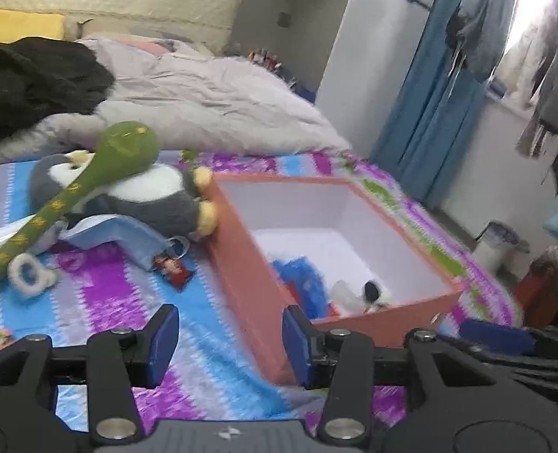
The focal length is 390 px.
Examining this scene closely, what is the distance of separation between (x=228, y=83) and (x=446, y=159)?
5.519ft

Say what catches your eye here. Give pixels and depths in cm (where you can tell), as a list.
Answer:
- pale blue cloth (124, 236): 54.1 cm
- open orange box (250, 272): 50.7 cm
- grey penguin plush (150, 199): 56.4 cm
- grey quilt (206, 101)
- long green plush club (51, 215): 47.4 cm
- white ring toy (28, 277)

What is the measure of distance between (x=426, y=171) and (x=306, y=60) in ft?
3.504

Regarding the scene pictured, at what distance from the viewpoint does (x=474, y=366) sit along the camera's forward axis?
3.24 inches

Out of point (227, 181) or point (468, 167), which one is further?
point (468, 167)

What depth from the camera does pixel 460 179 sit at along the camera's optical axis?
8.020ft

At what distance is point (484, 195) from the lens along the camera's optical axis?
2310 mm

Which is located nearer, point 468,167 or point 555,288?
point 555,288

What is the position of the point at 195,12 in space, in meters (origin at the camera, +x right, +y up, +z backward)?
(-0.433, 1.195, -1.881)

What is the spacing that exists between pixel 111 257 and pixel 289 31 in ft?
7.138

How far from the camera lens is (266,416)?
1.363ft

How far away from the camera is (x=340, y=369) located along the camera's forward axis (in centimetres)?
8.5

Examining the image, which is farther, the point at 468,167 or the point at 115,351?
the point at 468,167

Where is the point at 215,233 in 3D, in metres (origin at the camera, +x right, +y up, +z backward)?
(-0.101, -0.011, -0.615)

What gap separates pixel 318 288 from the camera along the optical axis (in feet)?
1.691

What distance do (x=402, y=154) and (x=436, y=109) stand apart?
443 millimetres

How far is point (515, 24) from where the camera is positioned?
4.634 ft

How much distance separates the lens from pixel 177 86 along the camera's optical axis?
1.124 metres
